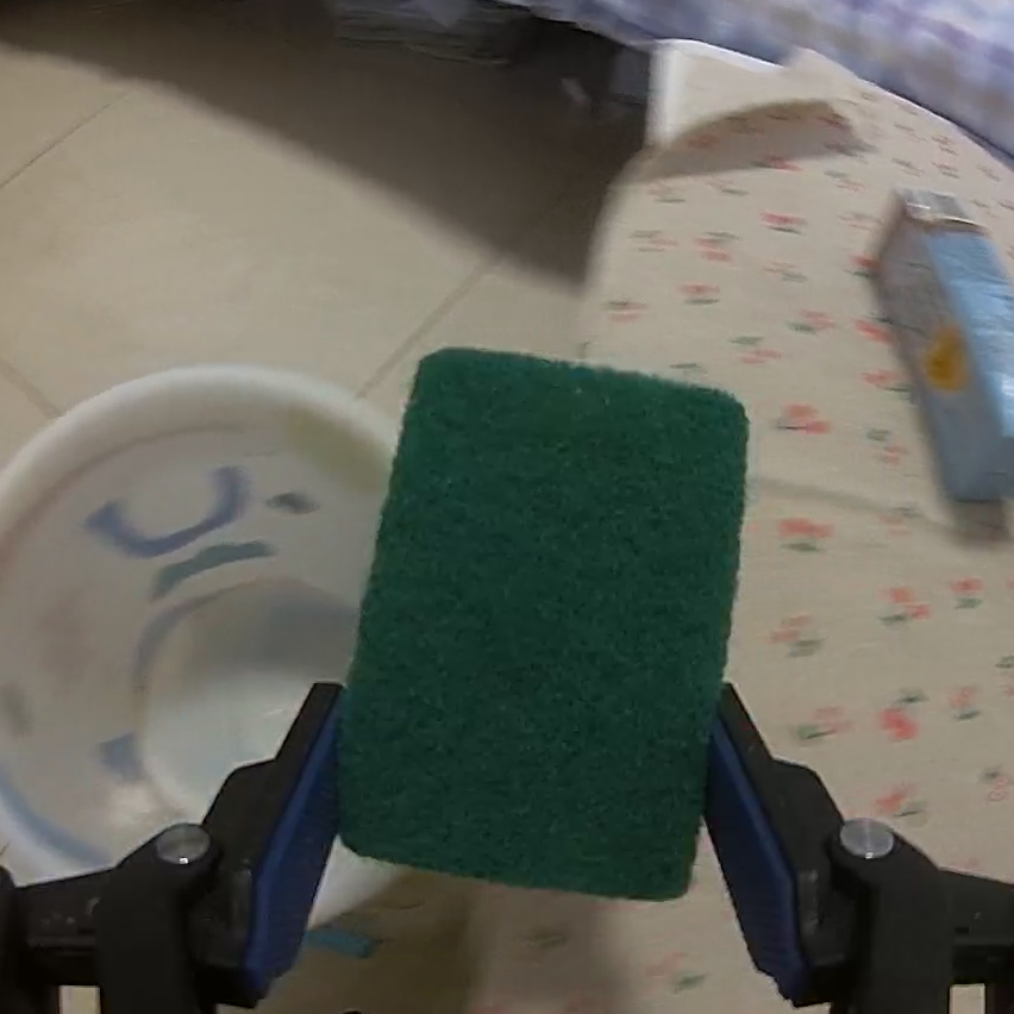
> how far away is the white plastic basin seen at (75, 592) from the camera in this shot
Approximately 26.1 centimeters.
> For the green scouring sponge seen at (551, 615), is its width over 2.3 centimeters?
yes
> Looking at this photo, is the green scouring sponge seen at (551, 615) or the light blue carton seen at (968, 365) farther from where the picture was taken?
I'd go with the light blue carton.
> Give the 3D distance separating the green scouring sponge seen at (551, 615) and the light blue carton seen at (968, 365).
Straight line: 19.9 centimeters.
